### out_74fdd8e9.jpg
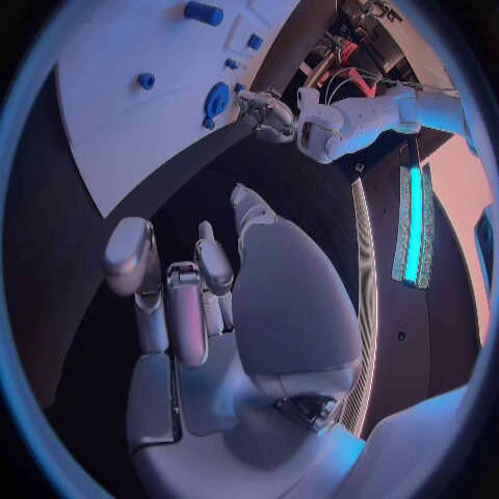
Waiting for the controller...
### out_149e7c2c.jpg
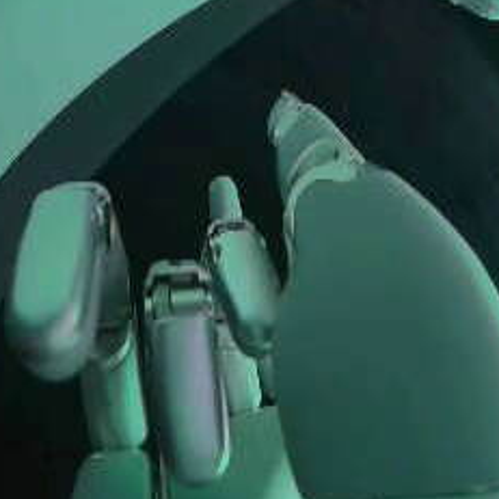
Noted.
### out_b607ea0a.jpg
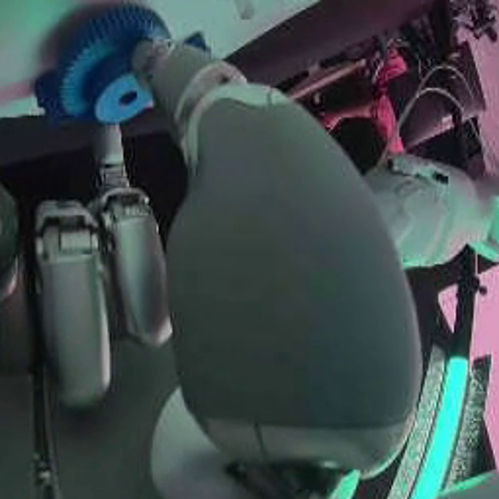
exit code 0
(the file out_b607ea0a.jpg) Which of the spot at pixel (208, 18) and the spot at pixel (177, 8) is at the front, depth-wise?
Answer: the spot at pixel (177, 8)
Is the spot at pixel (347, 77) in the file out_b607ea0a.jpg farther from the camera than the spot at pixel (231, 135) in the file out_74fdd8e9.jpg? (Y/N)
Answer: Y
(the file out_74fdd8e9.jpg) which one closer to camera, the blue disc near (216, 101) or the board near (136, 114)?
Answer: the board
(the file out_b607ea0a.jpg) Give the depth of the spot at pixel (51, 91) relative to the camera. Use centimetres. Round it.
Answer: 10 cm
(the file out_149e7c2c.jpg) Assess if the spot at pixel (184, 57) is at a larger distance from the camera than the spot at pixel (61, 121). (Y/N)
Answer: Y
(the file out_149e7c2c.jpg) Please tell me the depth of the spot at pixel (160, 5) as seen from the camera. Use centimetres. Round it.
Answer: 23 cm
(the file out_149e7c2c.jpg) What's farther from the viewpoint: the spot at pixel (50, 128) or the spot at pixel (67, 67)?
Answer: the spot at pixel (50, 128)
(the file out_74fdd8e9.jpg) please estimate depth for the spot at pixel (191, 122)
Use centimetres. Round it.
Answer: 20 cm
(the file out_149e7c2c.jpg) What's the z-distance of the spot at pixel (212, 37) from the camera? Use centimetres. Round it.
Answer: 37 cm
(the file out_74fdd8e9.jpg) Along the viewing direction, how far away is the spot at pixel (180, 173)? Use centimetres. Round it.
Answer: 30 cm
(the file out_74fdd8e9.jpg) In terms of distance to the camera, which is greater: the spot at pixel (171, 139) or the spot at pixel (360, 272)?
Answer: the spot at pixel (360, 272)
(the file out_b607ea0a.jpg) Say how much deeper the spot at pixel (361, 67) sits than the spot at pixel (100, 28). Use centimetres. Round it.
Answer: 113 cm
